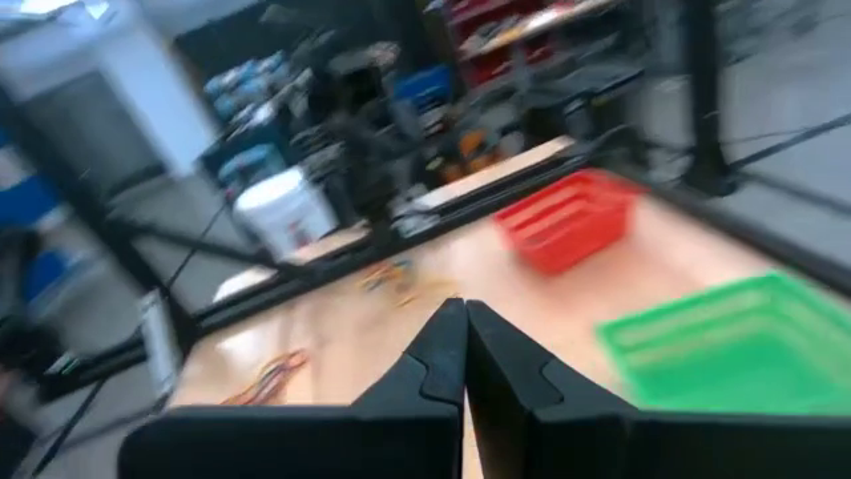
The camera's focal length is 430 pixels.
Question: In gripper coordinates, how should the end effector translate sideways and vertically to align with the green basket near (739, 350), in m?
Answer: Right: 0.247 m, down: 0.153 m

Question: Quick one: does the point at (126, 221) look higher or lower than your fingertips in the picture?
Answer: Higher

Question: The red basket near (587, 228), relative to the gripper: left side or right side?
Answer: Right

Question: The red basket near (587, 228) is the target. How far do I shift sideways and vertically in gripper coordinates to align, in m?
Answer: Right: 0.174 m, down: 0.107 m

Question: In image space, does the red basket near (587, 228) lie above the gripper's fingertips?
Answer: Yes

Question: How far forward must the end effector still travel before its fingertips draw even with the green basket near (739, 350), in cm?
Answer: 20.4 cm

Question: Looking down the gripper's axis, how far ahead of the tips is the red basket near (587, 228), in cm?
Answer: 38.1 cm

